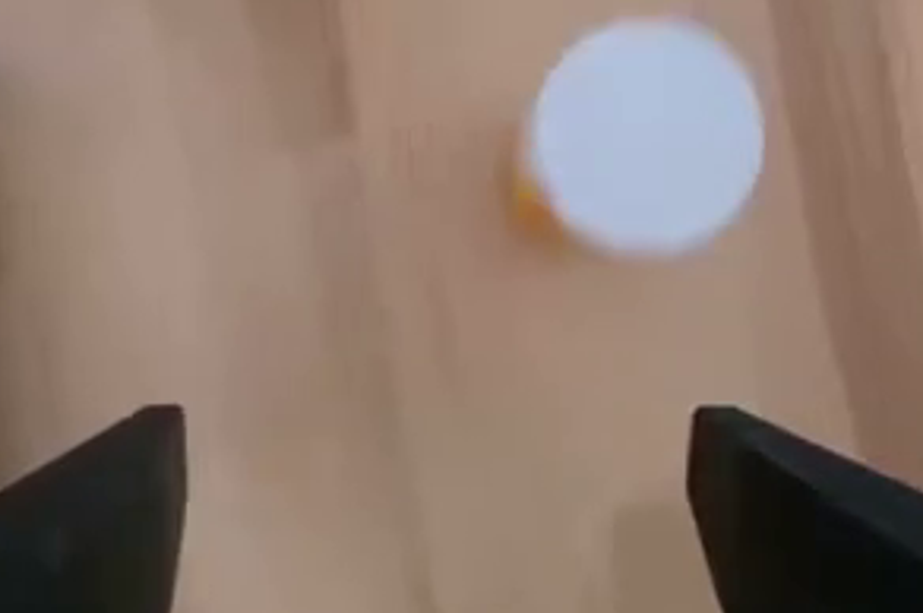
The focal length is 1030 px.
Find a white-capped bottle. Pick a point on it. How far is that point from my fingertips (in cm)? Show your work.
Where the fingertips would meet: at (451, 445), depth: about 10.9 cm
White-capped bottle: at (646, 137), depth: about 19.3 cm
Ahead = object depth - fingertip depth = 19.3 - 10.9 = 8.4 cm
Right of the fingertips: about 4.5 cm
Down from the fingertips: about -4.4 cm
Distance = sqrt(ahead^2 + right^2 + down^2) = sqrt(8.4^2 + 4.5^2 + (-4.4)^2) = 10.5 cm
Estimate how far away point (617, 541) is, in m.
0.256
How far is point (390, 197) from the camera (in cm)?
25.8
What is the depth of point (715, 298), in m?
0.257
